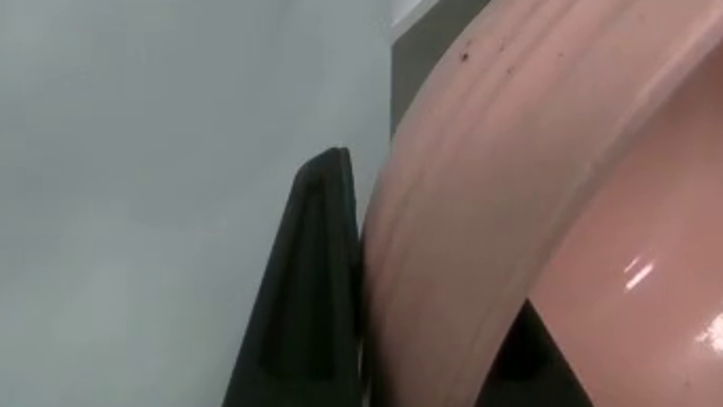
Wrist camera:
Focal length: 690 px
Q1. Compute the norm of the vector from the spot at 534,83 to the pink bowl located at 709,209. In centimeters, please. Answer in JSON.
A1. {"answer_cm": 9.3}

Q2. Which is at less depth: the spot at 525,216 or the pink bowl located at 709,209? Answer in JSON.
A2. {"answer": "spot at 525,216"}

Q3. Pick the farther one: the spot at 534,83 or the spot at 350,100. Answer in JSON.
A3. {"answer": "spot at 350,100"}

